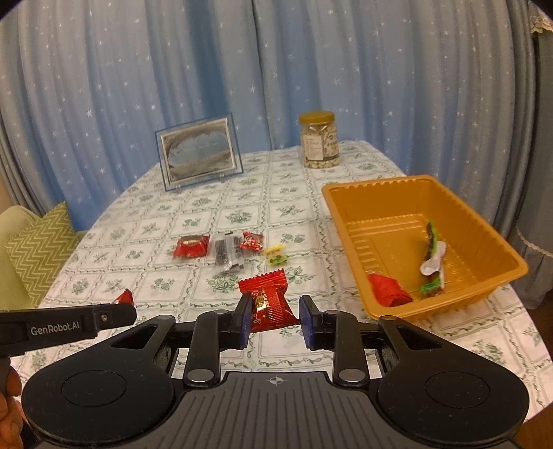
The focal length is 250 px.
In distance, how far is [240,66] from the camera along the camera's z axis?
69.5 centimetres

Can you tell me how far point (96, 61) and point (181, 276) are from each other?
3.204 ft

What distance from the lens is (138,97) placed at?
766 mm

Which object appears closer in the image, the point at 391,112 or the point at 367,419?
the point at 367,419

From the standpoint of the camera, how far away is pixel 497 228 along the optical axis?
3.354 ft

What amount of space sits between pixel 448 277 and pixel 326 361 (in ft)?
0.678

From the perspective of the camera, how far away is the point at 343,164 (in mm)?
658

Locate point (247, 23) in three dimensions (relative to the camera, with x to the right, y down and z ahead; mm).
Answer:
(-90, -694, 611)

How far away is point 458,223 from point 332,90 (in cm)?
67.2

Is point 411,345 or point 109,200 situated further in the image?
point 109,200

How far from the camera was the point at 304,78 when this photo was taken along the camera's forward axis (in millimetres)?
788

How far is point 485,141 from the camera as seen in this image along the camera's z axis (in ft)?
2.778

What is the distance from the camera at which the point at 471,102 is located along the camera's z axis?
0.770 meters

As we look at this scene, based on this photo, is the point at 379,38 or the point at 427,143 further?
the point at 427,143

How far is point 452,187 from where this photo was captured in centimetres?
103.6

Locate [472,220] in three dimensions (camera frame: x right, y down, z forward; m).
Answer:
(0.279, -0.027, 0.289)

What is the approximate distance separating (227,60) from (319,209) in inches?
23.70
